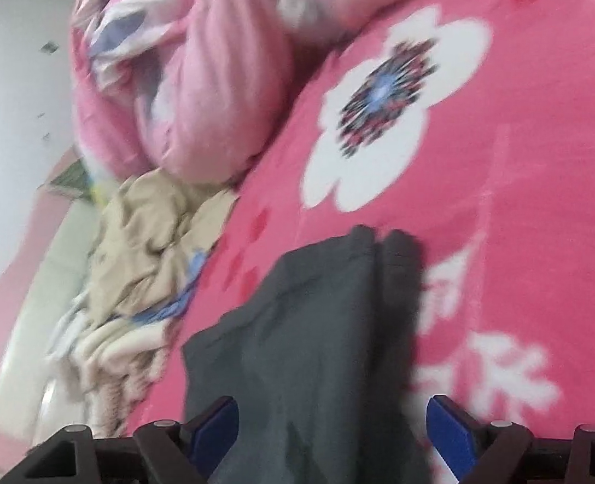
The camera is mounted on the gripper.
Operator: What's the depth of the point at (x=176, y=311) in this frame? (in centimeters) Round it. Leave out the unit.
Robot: 67
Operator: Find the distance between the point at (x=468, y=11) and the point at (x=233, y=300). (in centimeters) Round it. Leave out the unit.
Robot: 36
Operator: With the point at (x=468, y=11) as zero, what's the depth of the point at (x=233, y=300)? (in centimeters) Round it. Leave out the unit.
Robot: 17
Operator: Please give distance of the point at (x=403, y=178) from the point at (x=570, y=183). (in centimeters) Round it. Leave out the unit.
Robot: 11
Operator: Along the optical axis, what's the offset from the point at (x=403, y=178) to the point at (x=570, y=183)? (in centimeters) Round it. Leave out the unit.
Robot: -11
